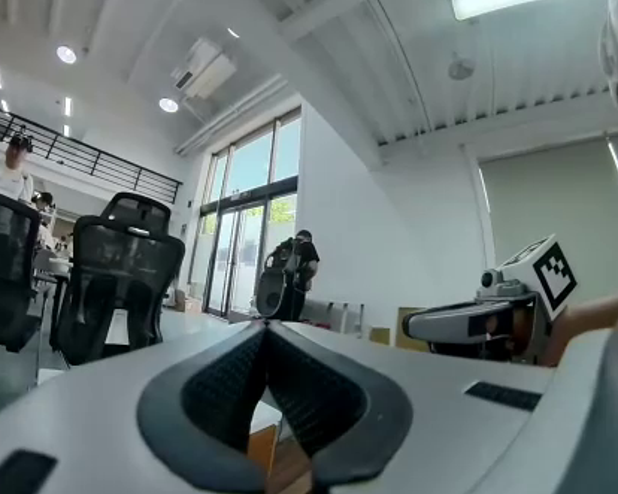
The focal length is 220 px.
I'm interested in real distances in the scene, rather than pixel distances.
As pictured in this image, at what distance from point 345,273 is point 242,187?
318.0 centimetres

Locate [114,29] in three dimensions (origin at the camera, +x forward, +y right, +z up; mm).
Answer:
(2343, -4080, 4751)

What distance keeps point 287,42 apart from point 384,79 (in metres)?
0.99

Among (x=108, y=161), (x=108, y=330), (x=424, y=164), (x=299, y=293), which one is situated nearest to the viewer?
(x=108, y=330)

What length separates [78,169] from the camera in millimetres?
3472

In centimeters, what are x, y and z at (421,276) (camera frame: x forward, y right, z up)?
(237.0, 119.2, -33.1)

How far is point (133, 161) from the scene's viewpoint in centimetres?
456.1

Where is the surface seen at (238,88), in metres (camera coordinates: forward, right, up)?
(4.464, -1.609, 3.855)

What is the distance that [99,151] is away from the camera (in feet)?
12.53

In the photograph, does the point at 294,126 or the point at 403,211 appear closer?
the point at 403,211

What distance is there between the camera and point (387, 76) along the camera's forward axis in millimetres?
1659

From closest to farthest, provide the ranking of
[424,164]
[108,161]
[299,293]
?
[299,293] < [424,164] < [108,161]

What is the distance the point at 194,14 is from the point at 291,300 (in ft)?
17.70

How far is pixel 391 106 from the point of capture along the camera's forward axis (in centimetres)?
202.9

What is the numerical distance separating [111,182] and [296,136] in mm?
4753

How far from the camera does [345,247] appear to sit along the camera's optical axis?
9.509ft

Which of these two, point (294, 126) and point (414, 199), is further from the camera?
point (294, 126)

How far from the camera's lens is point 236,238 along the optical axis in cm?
453.5

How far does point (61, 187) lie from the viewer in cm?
321.3

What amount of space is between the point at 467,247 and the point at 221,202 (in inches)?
186.00

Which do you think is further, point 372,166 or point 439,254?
point 372,166

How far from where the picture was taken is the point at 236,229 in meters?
4.57

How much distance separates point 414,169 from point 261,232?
9.019 feet
